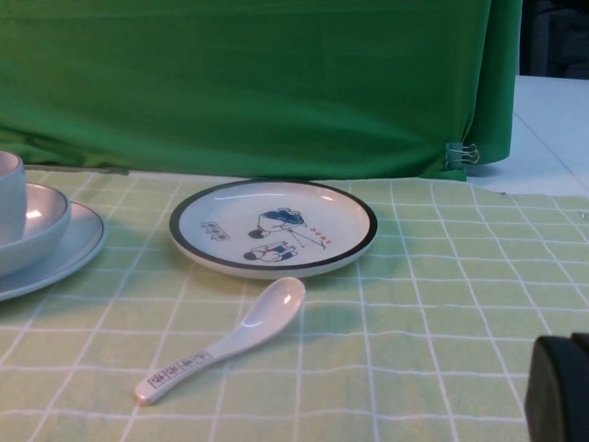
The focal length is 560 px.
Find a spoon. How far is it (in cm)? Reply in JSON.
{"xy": [270, 315], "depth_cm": 40.8}
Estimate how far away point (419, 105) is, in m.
0.650
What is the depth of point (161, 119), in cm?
64.1
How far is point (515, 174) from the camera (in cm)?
75.6
